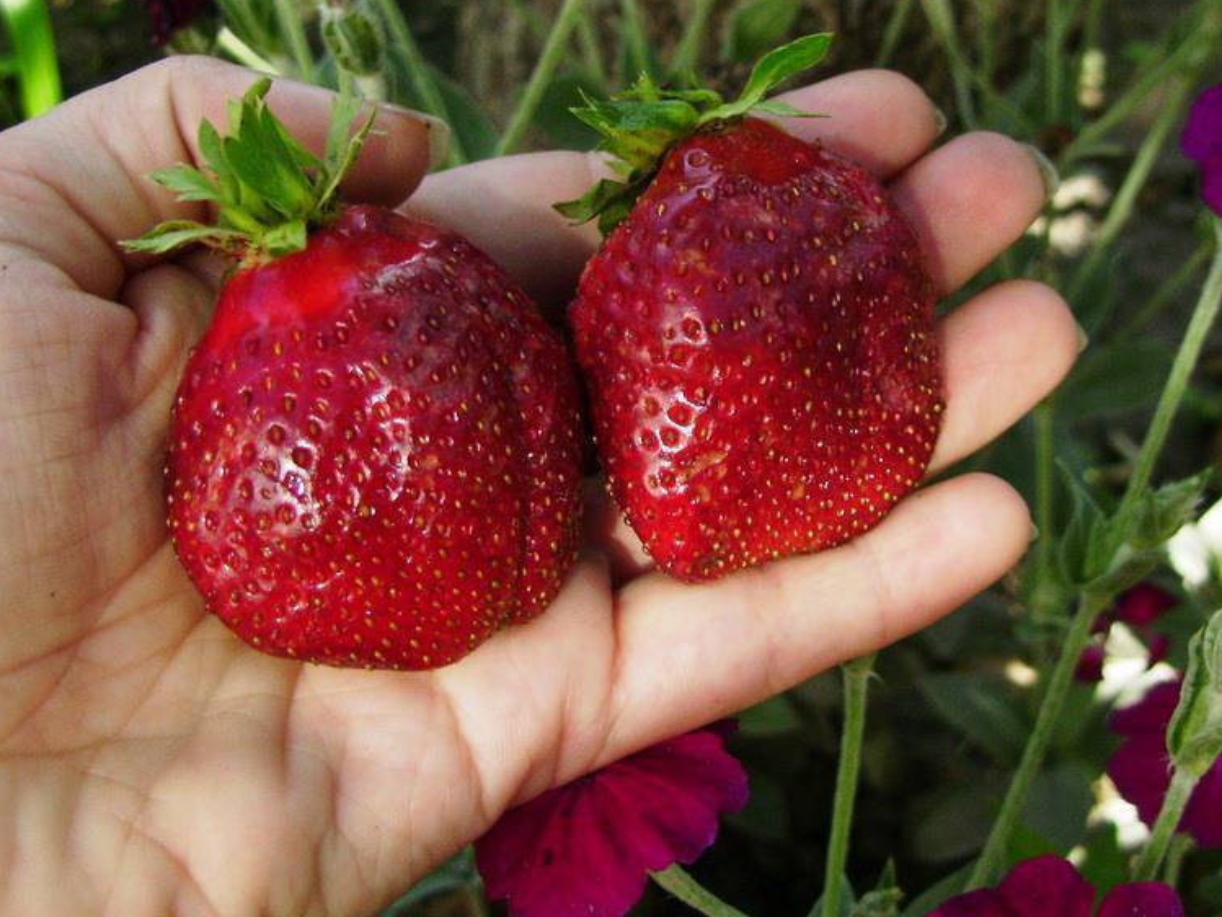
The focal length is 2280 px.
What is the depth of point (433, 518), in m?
0.290
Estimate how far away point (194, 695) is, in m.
0.310
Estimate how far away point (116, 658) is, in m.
0.307
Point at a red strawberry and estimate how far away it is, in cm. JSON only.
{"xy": [366, 425], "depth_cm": 28.8}
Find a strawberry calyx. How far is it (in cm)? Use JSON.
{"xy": [674, 123], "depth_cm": 30.7}
